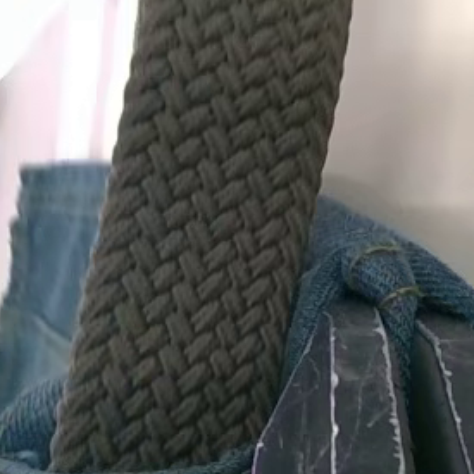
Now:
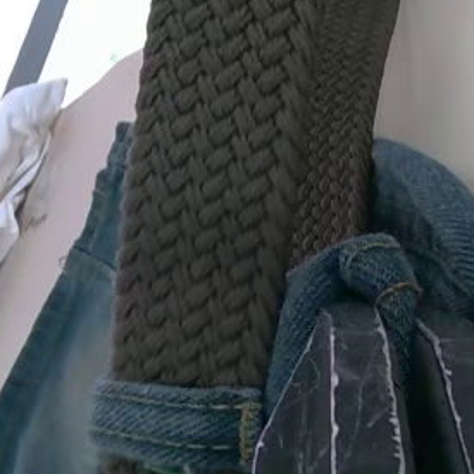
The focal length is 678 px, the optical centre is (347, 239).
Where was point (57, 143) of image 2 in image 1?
out of view
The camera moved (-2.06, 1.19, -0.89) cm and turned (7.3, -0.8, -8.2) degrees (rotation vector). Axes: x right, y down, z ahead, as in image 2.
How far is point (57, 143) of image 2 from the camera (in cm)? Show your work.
Match in image 1: out of view, so can't triangulate
Depth ≈ 55.7 cm
